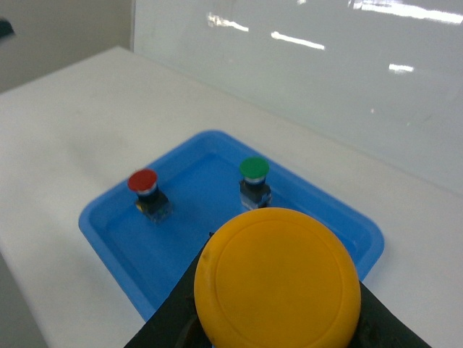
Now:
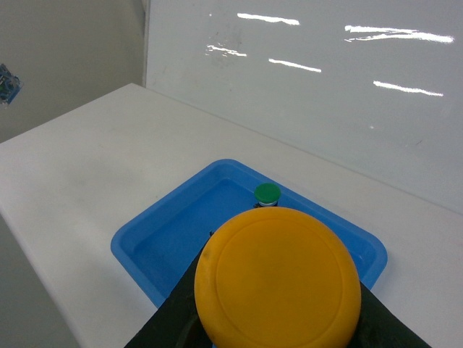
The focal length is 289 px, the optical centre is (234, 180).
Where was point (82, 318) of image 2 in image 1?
[43, 299]
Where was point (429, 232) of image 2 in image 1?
[430, 218]
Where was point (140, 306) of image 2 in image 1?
[107, 287]
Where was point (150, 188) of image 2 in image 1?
[129, 160]
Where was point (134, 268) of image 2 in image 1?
[103, 246]
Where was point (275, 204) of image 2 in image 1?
[263, 182]
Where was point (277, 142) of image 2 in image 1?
[270, 116]
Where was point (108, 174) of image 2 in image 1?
[84, 143]
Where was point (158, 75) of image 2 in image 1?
[144, 38]
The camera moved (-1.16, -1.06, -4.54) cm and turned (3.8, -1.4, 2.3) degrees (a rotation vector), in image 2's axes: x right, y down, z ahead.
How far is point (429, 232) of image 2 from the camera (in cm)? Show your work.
Match in image 1: (430, 218)
Lens distortion: small
Corrected for the turn = (430, 218) rotated by (-3.8, 1.4, -2.3) degrees = (444, 230)
Disparity in x = 444 - 429 = 15 px
Pixels from centre = 444 - 234 = 210 px
Depth = (focal length × move right - pixels from centre × move ahead) / disparity = (289 × (-1.16) - 210 × (-4.54)) / 15 = (-335.24 - (-953.4)) / 15 = 618.16 / 15 = 41.2 cm
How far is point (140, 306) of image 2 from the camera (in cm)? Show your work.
Match in image 1: (107, 287)
Lens distortion: small
Corrected for the turn = (107, 287) rotated by (-3.8, 1.4, -2.3) degrees = (117, 313)
Disparity in x = 117 - 140 = -23 px
Pixels from centre = 117 - 234 = -117 px
Depth = (focal length × move right - pixels from centre × move ahead) / disparity = (289 × (-1.16) - (-117) × (-4.54)) / (-23) = (-335.24 - 531.18) / (-23) = -866.42 / (-23) = 37.7 cm
